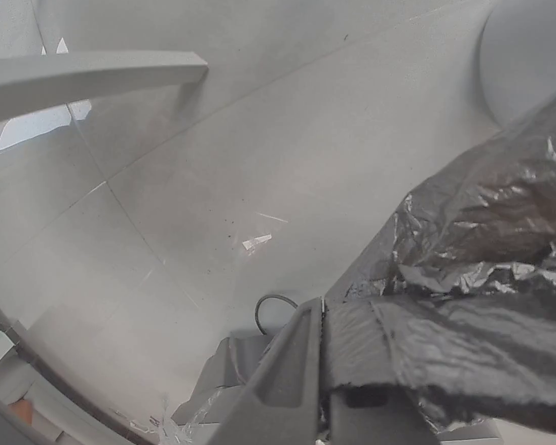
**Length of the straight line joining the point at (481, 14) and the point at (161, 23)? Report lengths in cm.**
35.3 cm

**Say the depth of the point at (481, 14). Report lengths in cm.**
15.6 cm

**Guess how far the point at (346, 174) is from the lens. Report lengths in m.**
0.287 m

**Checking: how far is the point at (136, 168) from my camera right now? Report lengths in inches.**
14.2 in

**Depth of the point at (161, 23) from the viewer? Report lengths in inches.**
9.5 in

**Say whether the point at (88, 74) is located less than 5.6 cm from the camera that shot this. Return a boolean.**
False

